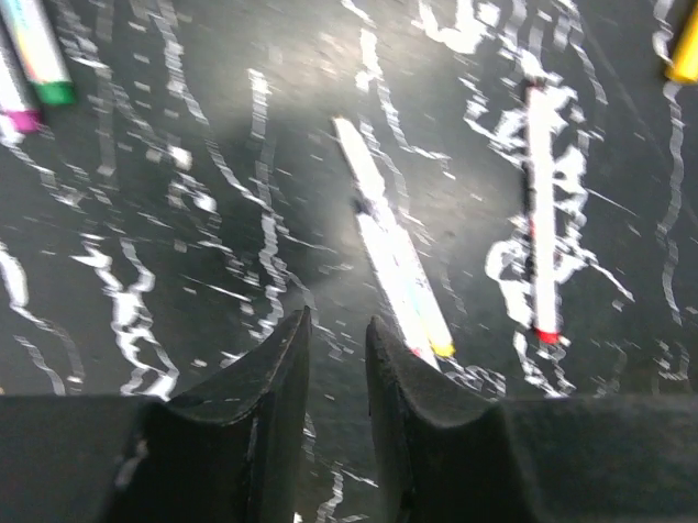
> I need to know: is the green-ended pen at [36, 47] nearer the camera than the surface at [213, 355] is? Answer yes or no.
Yes
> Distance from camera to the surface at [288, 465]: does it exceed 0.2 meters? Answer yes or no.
No
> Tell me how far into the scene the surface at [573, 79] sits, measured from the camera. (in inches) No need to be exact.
It's roughly 8 inches from the lens.
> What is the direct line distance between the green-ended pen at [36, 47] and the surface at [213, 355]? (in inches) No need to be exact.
6 inches or so.
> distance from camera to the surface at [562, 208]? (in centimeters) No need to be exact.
22 centimeters from the camera.
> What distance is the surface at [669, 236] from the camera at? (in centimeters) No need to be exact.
Maybe 23 centimeters.
